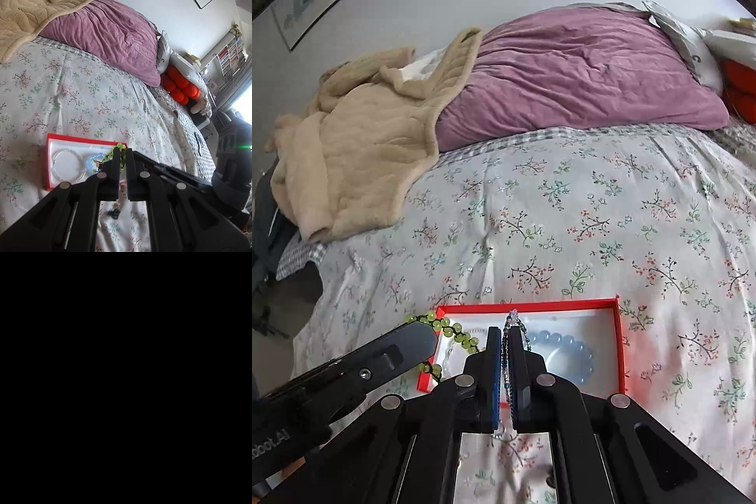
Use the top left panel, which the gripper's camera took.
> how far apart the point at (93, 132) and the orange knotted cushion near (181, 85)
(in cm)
84.3
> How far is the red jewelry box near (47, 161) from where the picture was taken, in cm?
14.7
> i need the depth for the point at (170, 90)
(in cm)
90.3
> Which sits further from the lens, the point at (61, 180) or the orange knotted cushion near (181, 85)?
orange knotted cushion near (181, 85)
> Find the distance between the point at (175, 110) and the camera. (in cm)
67.2
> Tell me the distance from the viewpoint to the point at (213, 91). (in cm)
180.7
